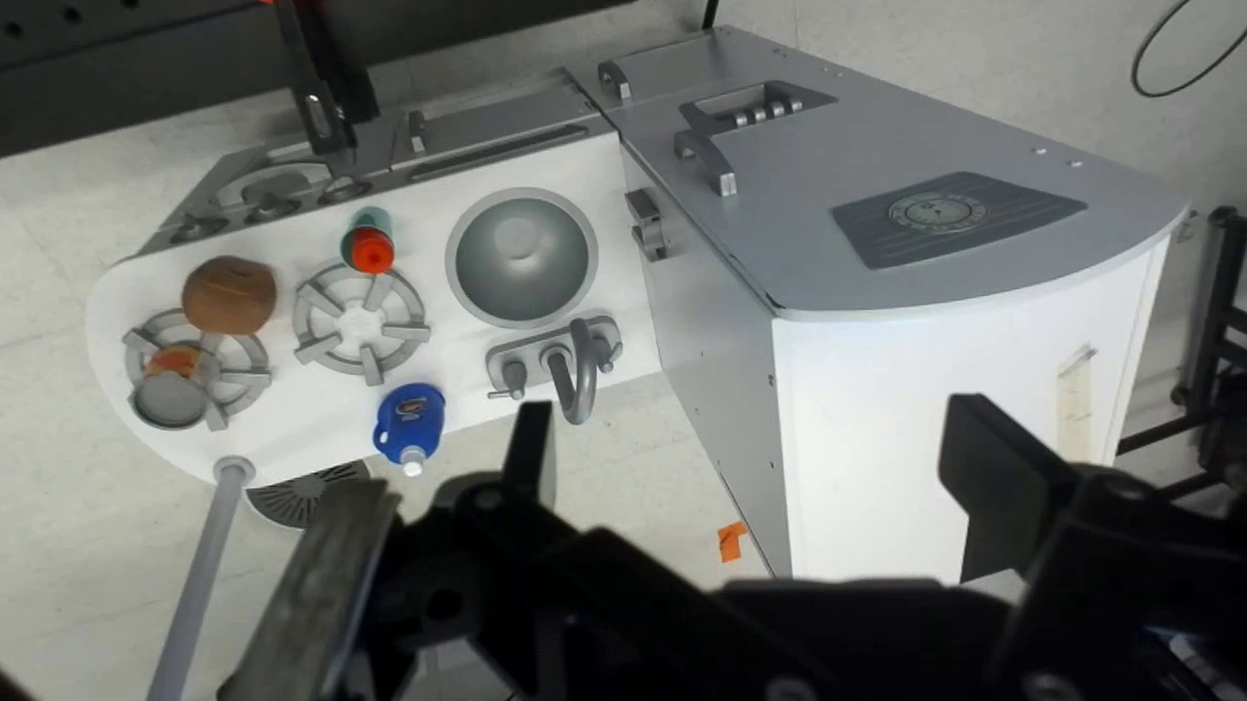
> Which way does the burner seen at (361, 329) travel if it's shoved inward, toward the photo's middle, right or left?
Right.
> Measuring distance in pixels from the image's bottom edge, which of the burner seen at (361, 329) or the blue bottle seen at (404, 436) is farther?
The burner.
